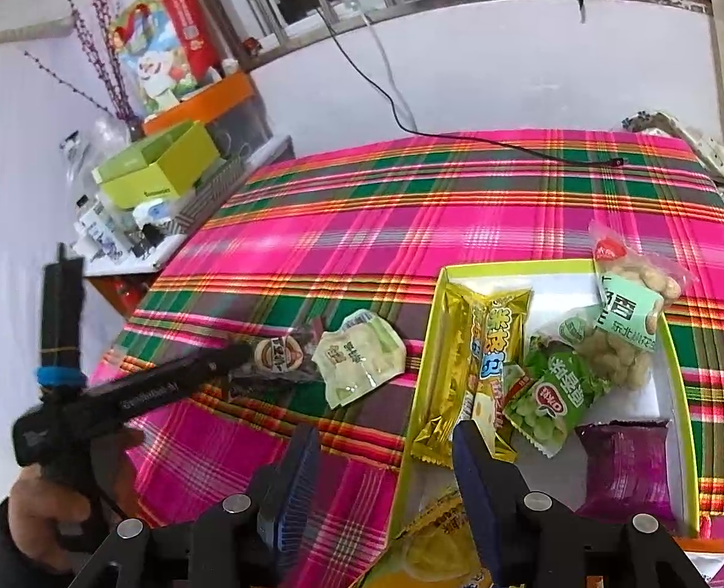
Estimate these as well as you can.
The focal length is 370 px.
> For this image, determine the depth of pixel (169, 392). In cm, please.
18.0 cm.
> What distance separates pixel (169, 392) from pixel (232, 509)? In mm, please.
132 mm.
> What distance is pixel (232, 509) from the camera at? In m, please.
0.071 m.
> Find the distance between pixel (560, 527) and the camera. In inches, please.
2.3 in.
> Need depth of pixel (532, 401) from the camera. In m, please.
0.166 m.
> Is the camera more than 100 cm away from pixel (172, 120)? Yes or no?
No.
